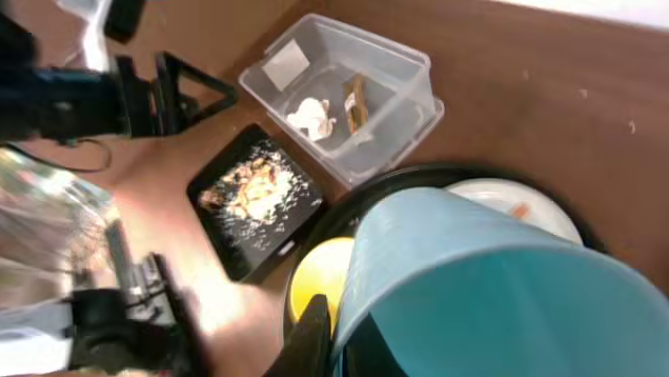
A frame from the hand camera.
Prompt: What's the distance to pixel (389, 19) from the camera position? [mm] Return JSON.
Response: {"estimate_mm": 700}

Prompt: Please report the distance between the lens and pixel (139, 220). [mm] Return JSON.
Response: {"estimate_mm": 722}

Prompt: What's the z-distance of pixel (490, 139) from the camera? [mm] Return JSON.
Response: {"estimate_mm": 462}

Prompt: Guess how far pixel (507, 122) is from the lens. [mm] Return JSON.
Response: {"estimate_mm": 464}

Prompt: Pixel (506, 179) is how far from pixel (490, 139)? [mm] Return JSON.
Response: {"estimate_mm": 80}

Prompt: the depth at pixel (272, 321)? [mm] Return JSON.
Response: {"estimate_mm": 463}

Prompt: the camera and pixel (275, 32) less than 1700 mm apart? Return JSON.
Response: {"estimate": true}

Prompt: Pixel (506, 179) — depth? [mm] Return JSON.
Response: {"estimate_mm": 406}

